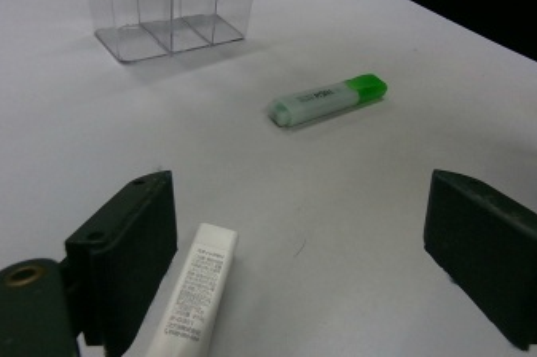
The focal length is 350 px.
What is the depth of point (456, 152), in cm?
28.3
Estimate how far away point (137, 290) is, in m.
0.073
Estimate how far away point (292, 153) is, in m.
0.241
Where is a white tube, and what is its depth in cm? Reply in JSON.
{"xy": [180, 340], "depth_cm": 12.6}
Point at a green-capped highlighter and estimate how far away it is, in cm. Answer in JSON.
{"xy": [298, 107], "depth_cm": 25.6}
